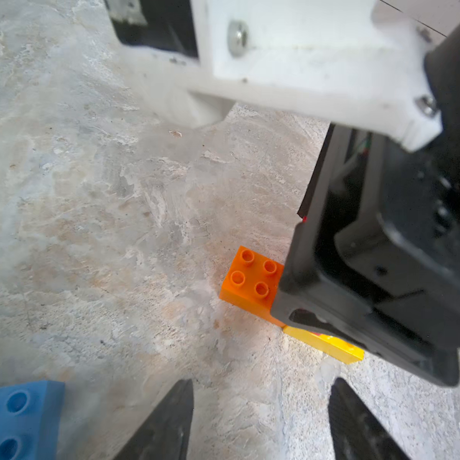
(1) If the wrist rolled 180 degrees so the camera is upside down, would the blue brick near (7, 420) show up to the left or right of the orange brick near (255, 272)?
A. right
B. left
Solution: A
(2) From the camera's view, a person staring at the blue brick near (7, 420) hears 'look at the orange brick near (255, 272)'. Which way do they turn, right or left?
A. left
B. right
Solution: B
